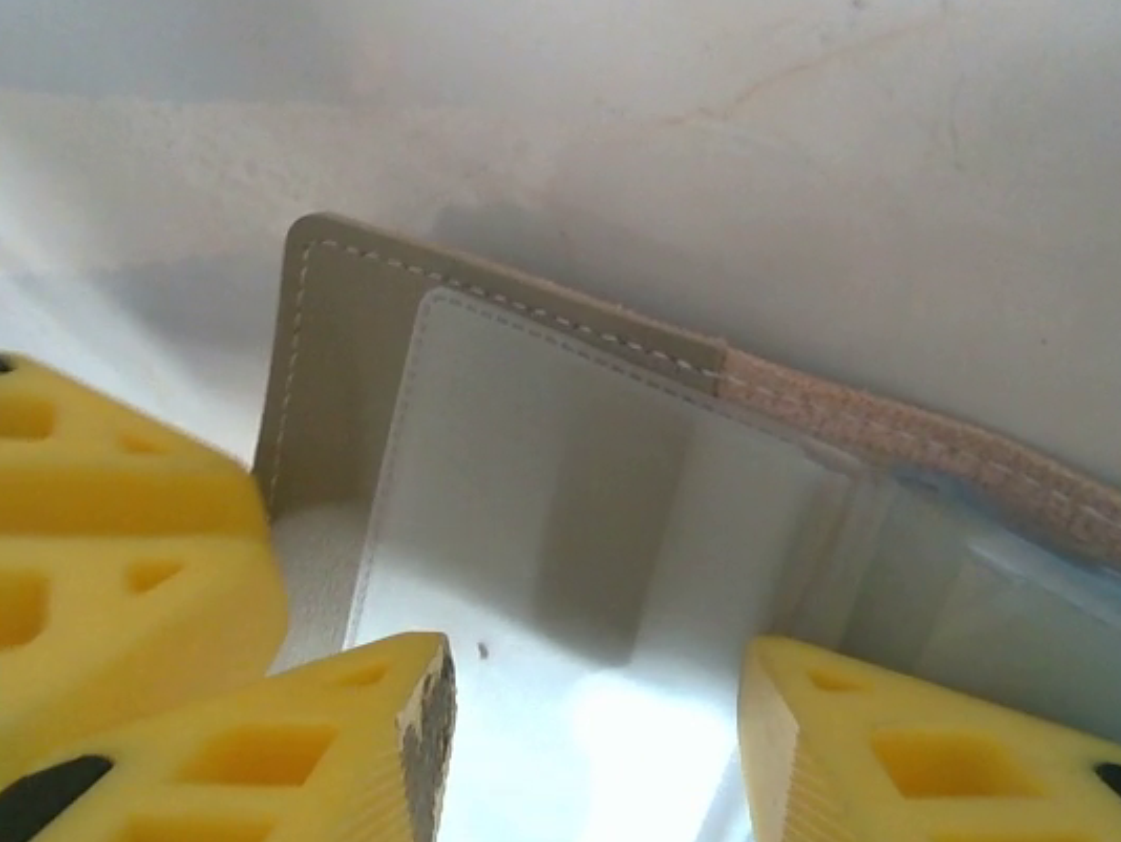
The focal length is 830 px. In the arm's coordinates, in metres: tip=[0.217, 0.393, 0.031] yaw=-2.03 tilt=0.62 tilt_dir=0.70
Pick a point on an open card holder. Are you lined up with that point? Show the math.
Open card holder: pixel (527, 481)
Spot straight below the gripper: (640, 633)
Offset right in the picture ~ -0.016 m
Offset up in the picture ~ 0.018 m
Picture right, in the arm's axes = (cos(yaw), sin(yaw)) = (cos(-2.03), sin(-2.03)) = (-0.443, -0.896)
Picture up, in the arm's axes = (-sin(yaw), cos(yaw)) = (0.896, -0.443)
Move = offset right * picture right + offset up * picture up = -0.016 * (-0.443, -0.896) + 0.018 * (0.896, -0.443) = (0.023, 0.006) m
Goal = tip + move = (0.217, 0.393) + (0.023, 0.006) = (0.240, 0.399) m
Length of the move = sqrt(0.023**2 + 0.006**2) = 0.024 m
Lined up (within 0.02 m)? 0.024 >= 0.02, so no
